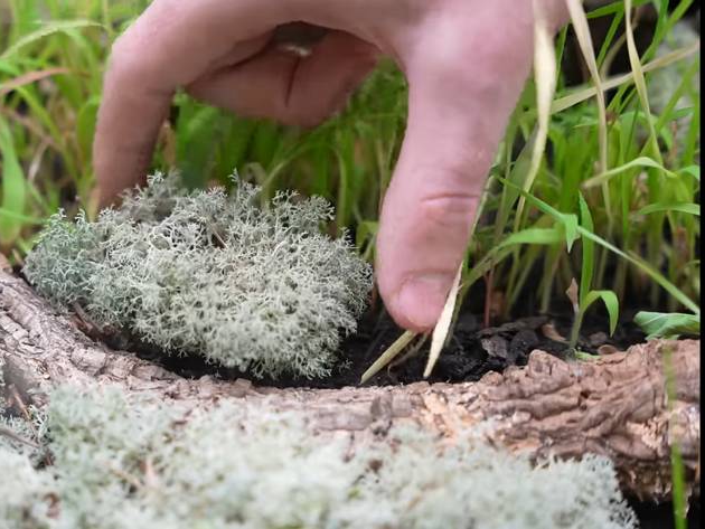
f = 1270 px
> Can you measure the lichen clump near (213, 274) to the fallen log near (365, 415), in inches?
2.1 in
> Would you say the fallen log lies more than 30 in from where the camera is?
no
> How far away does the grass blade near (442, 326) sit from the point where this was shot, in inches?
11.9 in
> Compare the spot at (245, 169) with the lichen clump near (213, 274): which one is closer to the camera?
the lichen clump near (213, 274)
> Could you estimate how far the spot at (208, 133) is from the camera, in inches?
14.5 in
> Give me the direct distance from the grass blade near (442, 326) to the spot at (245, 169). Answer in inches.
3.6 in
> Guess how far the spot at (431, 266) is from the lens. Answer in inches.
11.4 in
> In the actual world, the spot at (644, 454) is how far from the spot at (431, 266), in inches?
2.5 in
